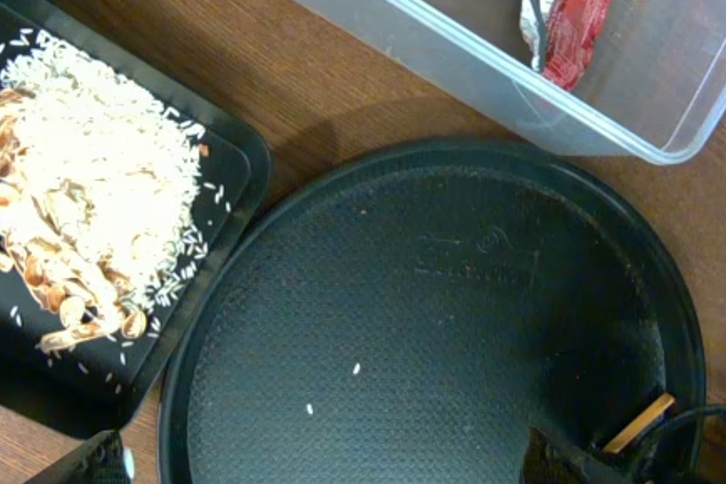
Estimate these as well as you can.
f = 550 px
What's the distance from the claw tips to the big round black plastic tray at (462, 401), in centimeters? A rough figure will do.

28

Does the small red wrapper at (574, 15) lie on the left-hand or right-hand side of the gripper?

right

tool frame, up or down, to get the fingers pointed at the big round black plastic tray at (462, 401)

down

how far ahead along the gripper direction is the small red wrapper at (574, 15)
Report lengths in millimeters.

275

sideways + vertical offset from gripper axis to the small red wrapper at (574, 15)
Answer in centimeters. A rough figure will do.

right: 14, up: 6

